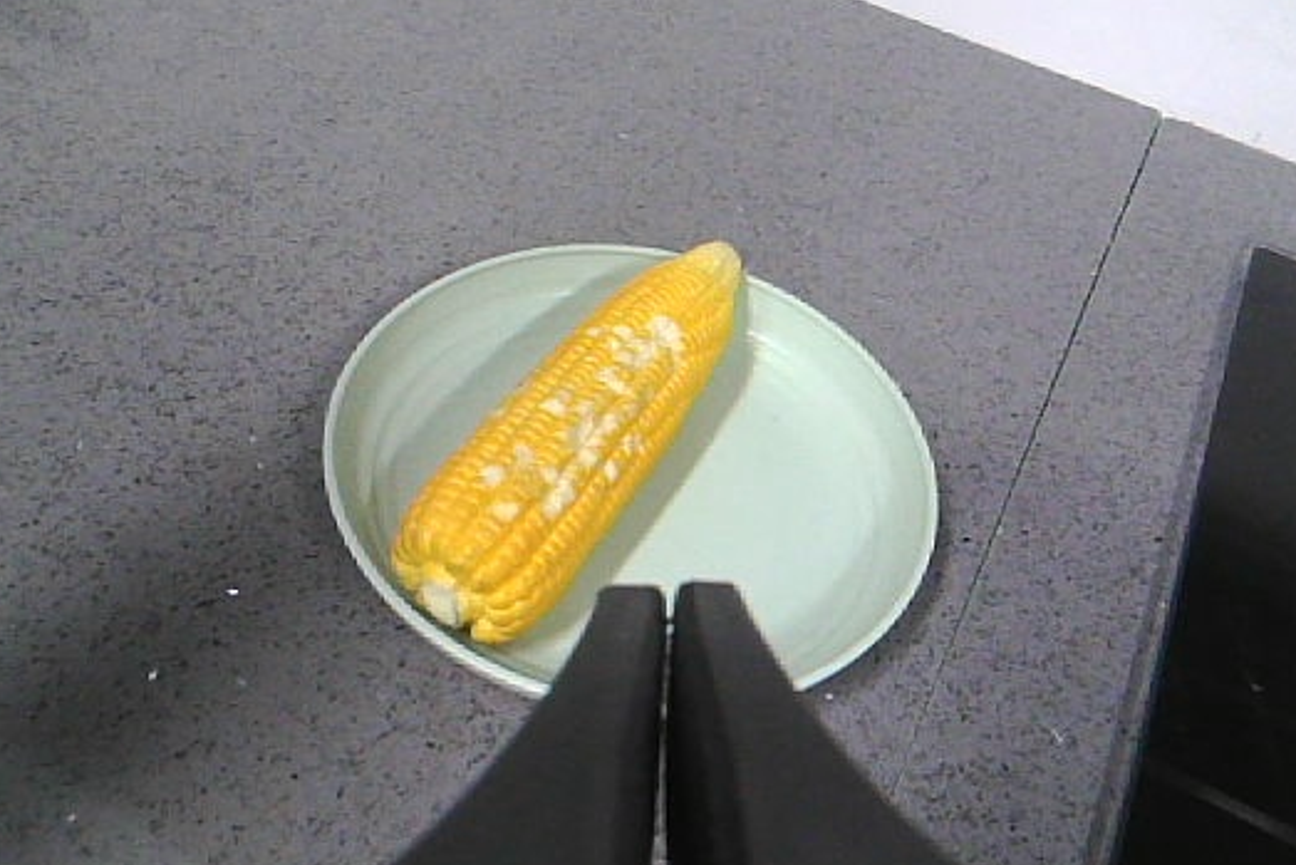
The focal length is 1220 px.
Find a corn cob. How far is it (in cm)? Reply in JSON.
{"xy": [516, 506], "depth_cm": 34.2}
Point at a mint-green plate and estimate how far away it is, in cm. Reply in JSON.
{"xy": [791, 491], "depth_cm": 42.2}
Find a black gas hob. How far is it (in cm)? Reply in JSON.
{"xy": [1294, 846], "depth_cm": 35.8}
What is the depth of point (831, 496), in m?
0.422
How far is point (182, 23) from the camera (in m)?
0.577
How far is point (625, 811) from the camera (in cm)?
8.2
